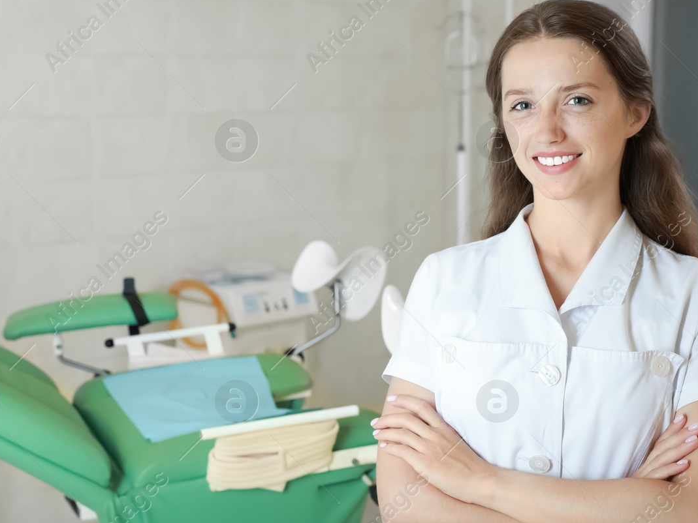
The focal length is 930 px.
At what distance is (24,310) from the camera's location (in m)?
2.51

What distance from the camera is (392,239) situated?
13.5 ft

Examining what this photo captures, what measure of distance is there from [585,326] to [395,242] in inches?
110

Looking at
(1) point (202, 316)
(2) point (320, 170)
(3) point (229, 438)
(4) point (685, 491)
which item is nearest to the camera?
(4) point (685, 491)

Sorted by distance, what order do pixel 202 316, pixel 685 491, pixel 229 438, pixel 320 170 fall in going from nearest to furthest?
pixel 685 491, pixel 229 438, pixel 202 316, pixel 320 170

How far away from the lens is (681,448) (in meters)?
1.25

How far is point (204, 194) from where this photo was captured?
3462 mm

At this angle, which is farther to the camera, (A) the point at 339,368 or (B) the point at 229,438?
(A) the point at 339,368

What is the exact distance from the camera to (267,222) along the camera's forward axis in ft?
12.0

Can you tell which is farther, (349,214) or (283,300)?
(349,214)

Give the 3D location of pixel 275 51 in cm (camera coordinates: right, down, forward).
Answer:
(-28, -82, 360)

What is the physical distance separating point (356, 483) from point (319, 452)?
0.14 meters

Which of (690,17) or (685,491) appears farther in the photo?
(690,17)

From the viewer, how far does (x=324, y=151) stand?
3.81 m

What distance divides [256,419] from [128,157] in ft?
4.72

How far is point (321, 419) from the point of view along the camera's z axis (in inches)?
81.4

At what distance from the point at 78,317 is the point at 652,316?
1612 millimetres

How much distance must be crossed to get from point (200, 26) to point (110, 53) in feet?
1.26

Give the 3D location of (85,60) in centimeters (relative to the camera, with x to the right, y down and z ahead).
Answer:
(-88, -67, 310)

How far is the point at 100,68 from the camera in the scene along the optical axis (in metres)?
3.14

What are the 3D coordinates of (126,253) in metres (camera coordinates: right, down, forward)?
(-0.78, -0.03, 3.26)

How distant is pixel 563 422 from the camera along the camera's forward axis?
1306 millimetres

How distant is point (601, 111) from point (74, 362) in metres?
1.66
